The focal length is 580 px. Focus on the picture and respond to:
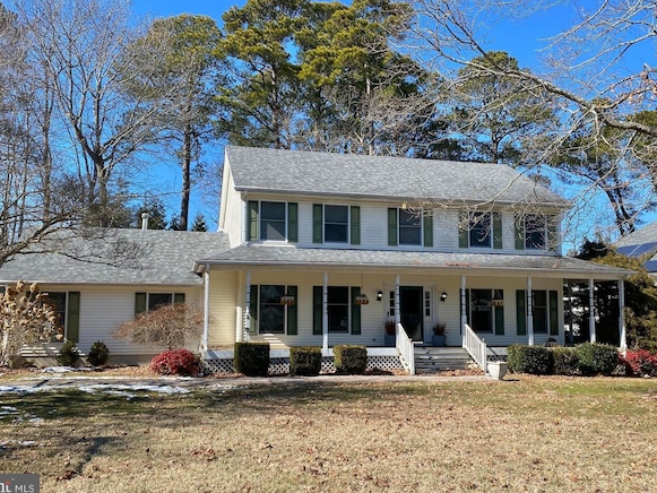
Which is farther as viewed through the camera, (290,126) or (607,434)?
(290,126)

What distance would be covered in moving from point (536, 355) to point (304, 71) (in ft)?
65.5

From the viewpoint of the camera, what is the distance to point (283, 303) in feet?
59.6

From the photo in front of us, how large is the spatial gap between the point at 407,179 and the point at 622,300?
8.15 m

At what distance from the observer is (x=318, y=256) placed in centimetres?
1786

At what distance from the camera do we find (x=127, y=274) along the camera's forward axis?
18685mm

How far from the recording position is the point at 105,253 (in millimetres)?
17784

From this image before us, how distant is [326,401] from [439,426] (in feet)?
9.79

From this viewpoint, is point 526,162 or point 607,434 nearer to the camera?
point 607,434

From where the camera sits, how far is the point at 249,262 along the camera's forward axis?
52.7 feet

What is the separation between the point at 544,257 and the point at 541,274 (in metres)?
2.35

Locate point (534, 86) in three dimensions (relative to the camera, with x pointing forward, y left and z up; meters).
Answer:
(11.73, -4.12, 3.20)

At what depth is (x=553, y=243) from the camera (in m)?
18.4

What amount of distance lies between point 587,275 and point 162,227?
23.6m

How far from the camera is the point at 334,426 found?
8.98 metres

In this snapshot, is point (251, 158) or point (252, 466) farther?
point (251, 158)

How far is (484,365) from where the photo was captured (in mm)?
16759

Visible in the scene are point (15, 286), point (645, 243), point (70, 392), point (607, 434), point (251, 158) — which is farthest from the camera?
point (645, 243)

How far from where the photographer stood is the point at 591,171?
2676cm

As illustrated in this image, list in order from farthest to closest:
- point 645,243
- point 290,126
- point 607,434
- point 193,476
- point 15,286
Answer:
point 290,126 → point 645,243 → point 15,286 → point 607,434 → point 193,476

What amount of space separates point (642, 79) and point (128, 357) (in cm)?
1574

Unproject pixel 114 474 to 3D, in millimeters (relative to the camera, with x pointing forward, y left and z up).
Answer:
(6124, 2254, -2402)

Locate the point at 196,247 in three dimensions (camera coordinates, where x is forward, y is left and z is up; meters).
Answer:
(21.77, 4.96, -0.02)
